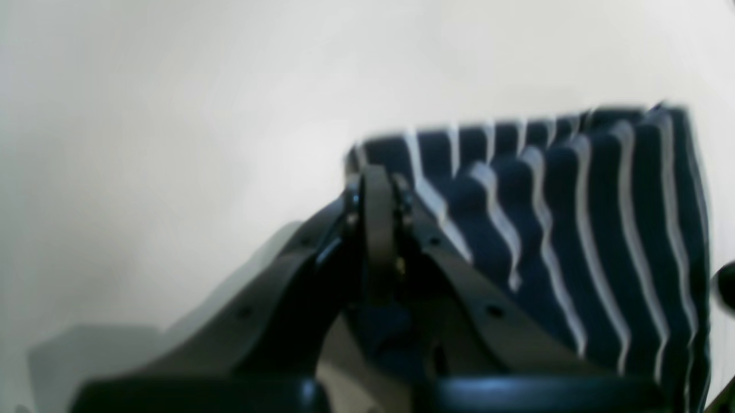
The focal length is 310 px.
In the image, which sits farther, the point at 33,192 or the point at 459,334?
the point at 33,192

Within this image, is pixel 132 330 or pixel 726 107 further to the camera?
pixel 726 107

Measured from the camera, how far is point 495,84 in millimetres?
199

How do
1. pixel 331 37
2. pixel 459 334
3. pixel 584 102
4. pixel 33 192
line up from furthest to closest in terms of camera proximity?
pixel 584 102, pixel 331 37, pixel 33 192, pixel 459 334

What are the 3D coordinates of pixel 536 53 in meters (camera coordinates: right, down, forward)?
(0.113, -0.108, 0.215)

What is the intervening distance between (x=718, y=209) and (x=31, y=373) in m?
0.45

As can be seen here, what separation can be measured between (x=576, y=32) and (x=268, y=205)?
25.6 centimetres

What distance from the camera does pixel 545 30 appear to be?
0.724 ft

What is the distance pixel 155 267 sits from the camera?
12.4cm

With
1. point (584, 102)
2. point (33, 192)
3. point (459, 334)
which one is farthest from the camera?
point (584, 102)

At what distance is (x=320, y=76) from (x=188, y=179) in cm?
7.9

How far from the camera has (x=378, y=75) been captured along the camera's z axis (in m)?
0.17

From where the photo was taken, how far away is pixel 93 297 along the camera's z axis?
0.384 ft

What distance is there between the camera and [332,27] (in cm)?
16.3

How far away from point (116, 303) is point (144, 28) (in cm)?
11.4

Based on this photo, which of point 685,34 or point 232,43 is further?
point 685,34

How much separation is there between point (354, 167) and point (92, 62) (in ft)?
0.38

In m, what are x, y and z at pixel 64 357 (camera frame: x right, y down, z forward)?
(-0.115, 0.055, 0.113)

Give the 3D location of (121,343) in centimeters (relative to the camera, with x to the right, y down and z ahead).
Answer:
(-9.8, 5.2, 11.9)

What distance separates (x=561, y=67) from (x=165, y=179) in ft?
0.84

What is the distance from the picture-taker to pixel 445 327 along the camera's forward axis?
0.07 m

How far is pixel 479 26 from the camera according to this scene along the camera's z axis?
20.1cm

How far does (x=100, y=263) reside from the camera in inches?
4.66
